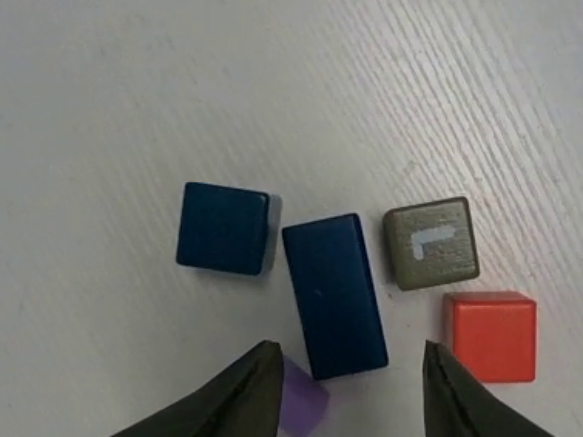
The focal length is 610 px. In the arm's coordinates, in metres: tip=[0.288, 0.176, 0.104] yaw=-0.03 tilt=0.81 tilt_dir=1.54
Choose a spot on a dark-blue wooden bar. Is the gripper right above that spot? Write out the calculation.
Dark-blue wooden bar: pixel (333, 295)
Going straight down, the gripper lands at: (358, 316)
Error right in the image ≈ -0.009 m
Error up in the image ≈ 0.008 m
Image right, in the arm's axes = (cos(yaw), sin(yaw)) = (cos(-0.03), sin(-0.03)) = (1.000, -0.030)
Image up, in the arm's axes = (-sin(yaw), cos(yaw)) = (0.030, 1.000)
Move = error right × image right + error up × image up = -0.009 × (1.000, -0.030) + 0.008 × (0.030, 1.000) = (-0.009, 0.008) m
New position = tip + move = (0.288, 0.176) + (-0.009, 0.008) = (0.279, 0.184) m
Length of the move = √((-0.009)² + 0.008²) = 0.012 m
Lined up (within 0.02 m)? 0.012 < 0.02, so yes
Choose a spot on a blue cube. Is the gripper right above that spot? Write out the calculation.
Blue cube: pixel (225, 227)
Going straight down, the gripper lands at: (358, 316)
Error right in the image ≈ -0.047 m
Error up in the image ≈ 0.033 m
Image right, in the arm's axes = (cos(yaw), sin(yaw)) = (cos(-0.03), sin(-0.03)) = (1.000, -0.030)
Image up, in the arm's axes = (-sin(yaw), cos(yaw)) = (0.030, 1.000)
Move = error right × image right + error up × image up = -0.047 × (1.000, -0.030) + 0.033 × (0.030, 1.000) = (-0.046, 0.034) m
New position = tip + move = (0.288, 0.176) + (-0.046, 0.034) = (0.242, 0.210) m
Length of the move = √((-0.046)² + 0.034²) = 0.057 m
Lined up (within 0.02 m)? 0.057 ≥ 0.02, so no
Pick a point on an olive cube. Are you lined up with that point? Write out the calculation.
Olive cube: pixel (434, 241)
Going straight down, the gripper lands at: (358, 316)
Error right in the image ≈ 0.026 m
Error up in the image ≈ 0.029 m
Image right, in the arm's axes = (cos(yaw), sin(yaw)) = (cos(-0.03), sin(-0.03)) = (1.000, -0.030)
Image up, in the arm's axes = (-sin(yaw), cos(yaw)) = (0.030, 1.000)
Move = error right × image right + error up × image up = 0.026 × (1.000, -0.030) + 0.029 × (0.030, 1.000) = (0.027, 0.028) m
New position = tip + move = (0.288, 0.176) + (0.027, 0.028) = (0.315, 0.204) m
Length of the move = √(0.027² + 0.028²) = 0.039 m
Lined up (within 0.02 m)? 0.039 ≥ 0.02, so no
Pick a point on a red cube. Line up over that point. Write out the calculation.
Red cube: pixel (488, 335)
Going straight down, the gripper lands at: (358, 316)
Error right in the image ≈ 0.046 m
Error up in the image ≈ -0.005 m
Image right, in the arm's axes = (cos(yaw), sin(yaw)) = (cos(-0.03), sin(-0.03)) = (1.000, -0.030)
Image up, in the arm's axes = (-sin(yaw), cos(yaw)) = (0.030, 1.000)
Move = error right × image right + error up × image up = 0.046 × (1.000, -0.030) + (-0.005) × (0.030, 1.000) = (0.046, -0.006) m
New position = tip + move = (0.288, 0.176) + (0.046, -0.006) = (0.334, 0.170) m
Length of the move = √(0.046² + (-0.006)²) = 0.046 m
Lined up before the move (within 0.02 m)? 0.046 ≥ 0.02, so no
